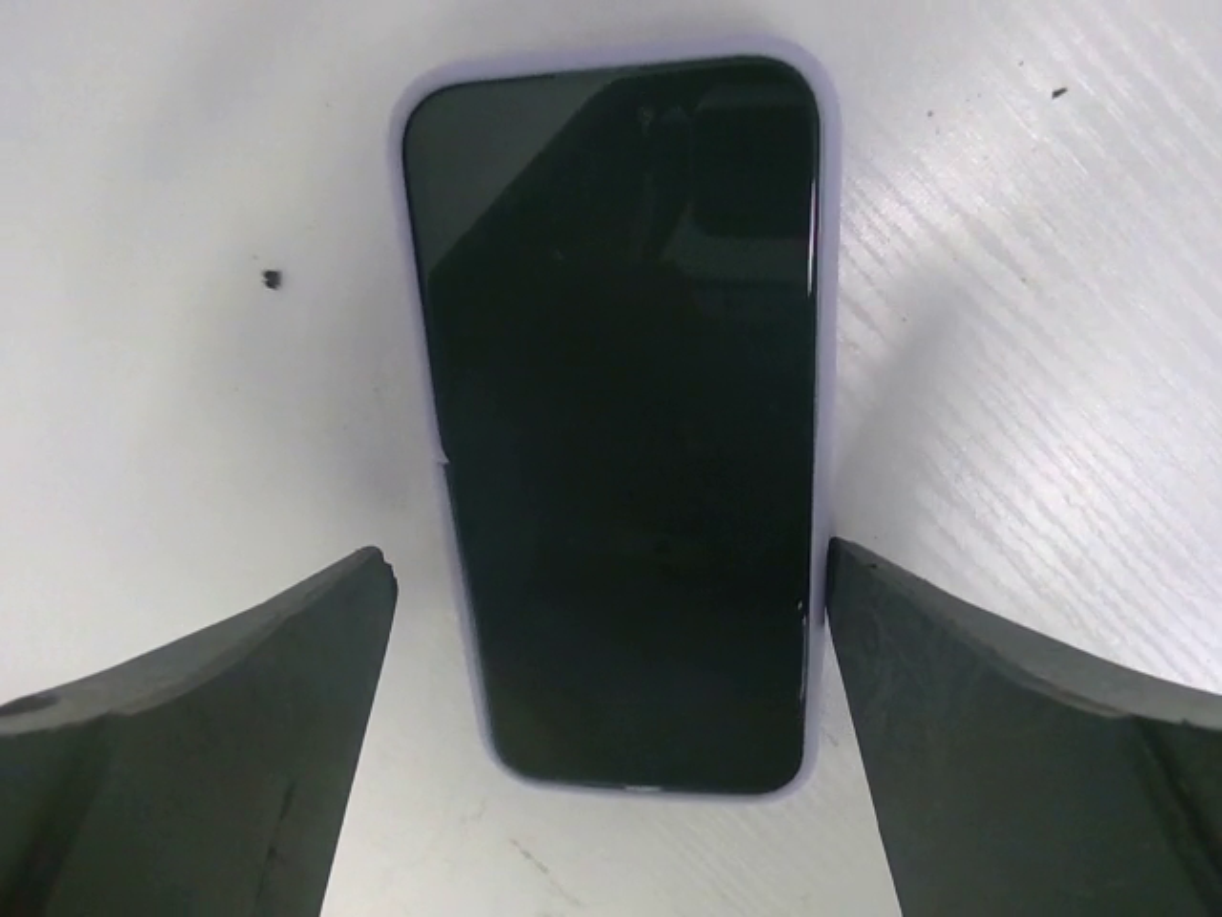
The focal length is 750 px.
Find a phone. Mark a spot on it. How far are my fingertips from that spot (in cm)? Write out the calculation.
Where the fingertips would meet: pixel (606, 556), depth ≈ 14.9 cm
Phone: pixel (617, 224), depth ≈ 12.7 cm
Ahead = object depth - fingertip depth = 12.7 - 14.9 = -2.2 cm
Right of the fingertips ≈ 0.2 cm
Down from the fingertips ≈ -5.9 cm
Distance = √(ahead² + right² + down²) = √((-2.2)² + 0.2² + (-5.9)²) = 6.3 cm
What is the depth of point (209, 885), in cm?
8.3
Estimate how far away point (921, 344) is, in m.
0.132
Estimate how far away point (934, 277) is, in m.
0.128
